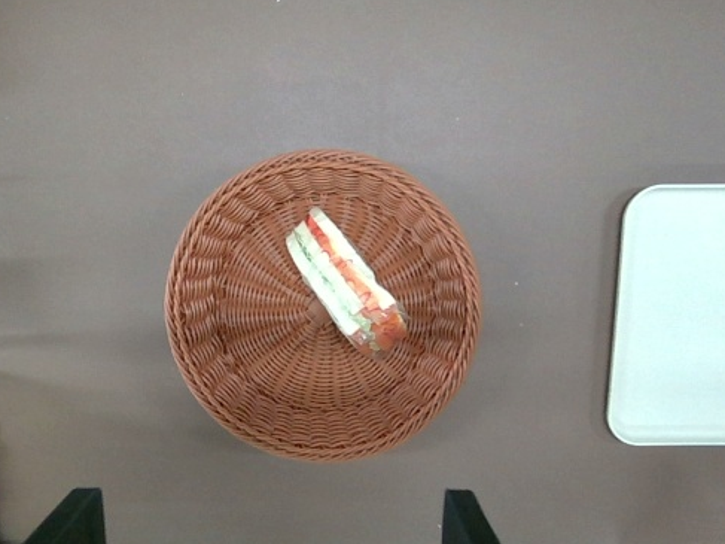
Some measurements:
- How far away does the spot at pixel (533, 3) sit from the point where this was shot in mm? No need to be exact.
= 568
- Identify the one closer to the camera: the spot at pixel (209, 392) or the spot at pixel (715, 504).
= spot at pixel (209, 392)
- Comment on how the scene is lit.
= The lighting is soft and fairly even, with faint shadows on the surface.
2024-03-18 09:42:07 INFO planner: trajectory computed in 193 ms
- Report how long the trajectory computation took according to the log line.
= The trajectory was computed in 193 ms.
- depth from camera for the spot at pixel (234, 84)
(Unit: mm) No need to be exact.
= 564
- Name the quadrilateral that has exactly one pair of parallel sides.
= A trapezoid (trapezium in British English)
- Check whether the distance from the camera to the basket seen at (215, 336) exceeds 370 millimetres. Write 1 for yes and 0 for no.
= 1
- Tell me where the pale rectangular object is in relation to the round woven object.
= The pale rectangular object is to the right of the round woven object.
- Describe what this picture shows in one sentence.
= A wrapped sandwich-like item with white, green and orange-red layers lies in a round brown woven basket on a grey surface, with part of a pale rectangular tray-like object at the right and two dark gripper tips at the bottom edge.
